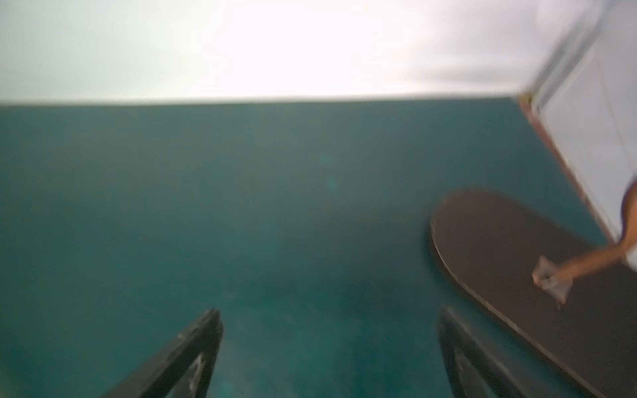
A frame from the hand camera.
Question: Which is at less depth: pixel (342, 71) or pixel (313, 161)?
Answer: pixel (313, 161)

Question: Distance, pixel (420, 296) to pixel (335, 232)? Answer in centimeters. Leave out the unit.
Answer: 10.5

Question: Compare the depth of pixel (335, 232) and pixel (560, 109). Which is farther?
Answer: pixel (560, 109)

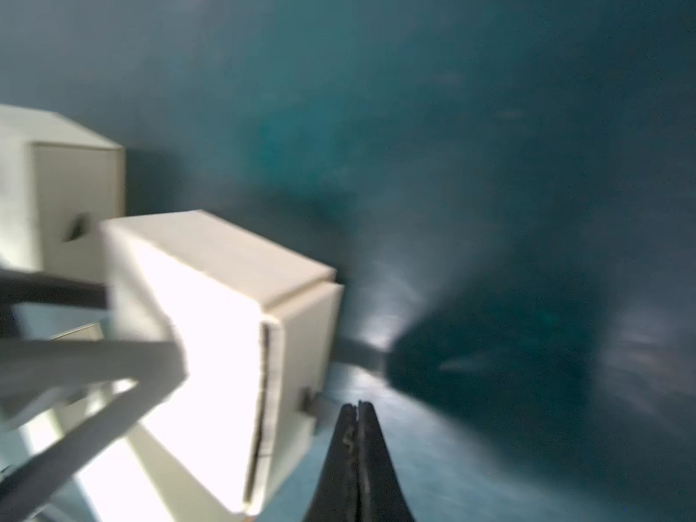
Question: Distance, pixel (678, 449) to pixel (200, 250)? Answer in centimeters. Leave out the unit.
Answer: 14.1

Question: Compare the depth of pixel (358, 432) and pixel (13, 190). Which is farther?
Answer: pixel (13, 190)

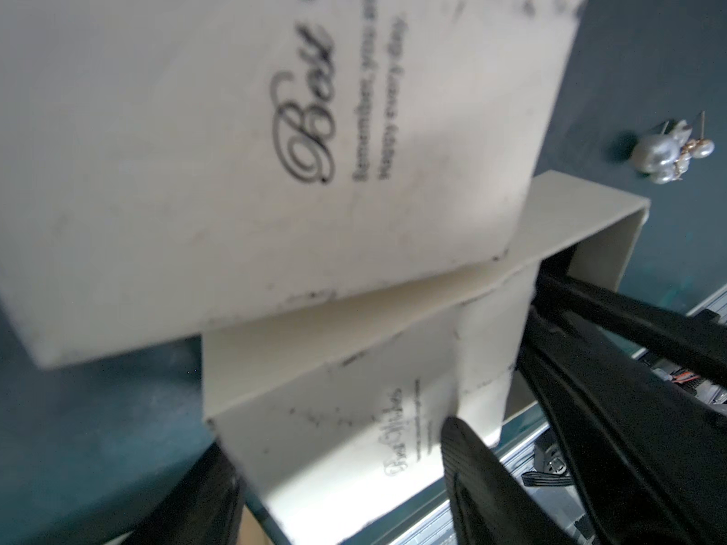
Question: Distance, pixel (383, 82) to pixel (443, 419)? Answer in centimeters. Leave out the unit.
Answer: 7.5

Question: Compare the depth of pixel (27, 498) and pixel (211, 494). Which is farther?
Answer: pixel (27, 498)

